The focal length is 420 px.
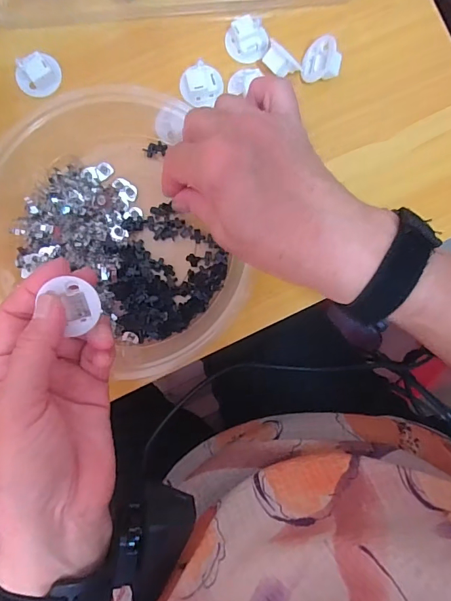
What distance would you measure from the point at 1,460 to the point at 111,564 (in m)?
0.092

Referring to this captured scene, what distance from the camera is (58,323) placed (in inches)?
8.43

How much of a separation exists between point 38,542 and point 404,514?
201 mm

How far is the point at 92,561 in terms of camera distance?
21.3cm

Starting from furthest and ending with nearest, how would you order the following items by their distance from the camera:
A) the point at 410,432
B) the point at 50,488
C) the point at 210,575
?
the point at 410,432 > the point at 210,575 > the point at 50,488

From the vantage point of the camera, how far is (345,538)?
224 mm

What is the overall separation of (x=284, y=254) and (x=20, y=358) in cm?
14.0

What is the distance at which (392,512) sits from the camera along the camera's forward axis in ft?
0.825

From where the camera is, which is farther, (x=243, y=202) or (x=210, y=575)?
(x=210, y=575)

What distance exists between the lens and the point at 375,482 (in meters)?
0.264

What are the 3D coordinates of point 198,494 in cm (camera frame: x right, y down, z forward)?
(-2.1, 15.2, 32.7)

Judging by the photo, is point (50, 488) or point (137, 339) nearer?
point (50, 488)

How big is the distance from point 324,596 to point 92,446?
14.7 centimetres

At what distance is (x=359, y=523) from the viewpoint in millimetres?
248

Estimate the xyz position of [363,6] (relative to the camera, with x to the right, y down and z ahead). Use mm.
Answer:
(108, -230, 327)

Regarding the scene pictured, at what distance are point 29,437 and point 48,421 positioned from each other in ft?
0.037

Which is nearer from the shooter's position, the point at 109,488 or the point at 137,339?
the point at 109,488

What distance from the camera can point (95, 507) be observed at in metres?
0.213

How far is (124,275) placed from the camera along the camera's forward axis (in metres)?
0.305

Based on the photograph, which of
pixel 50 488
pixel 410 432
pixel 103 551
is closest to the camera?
pixel 50 488

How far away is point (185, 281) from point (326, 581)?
20.5 cm

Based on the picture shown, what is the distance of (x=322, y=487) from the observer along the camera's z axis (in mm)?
270

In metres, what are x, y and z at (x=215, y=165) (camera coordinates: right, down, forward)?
(-0.005, -0.066, 0.204)
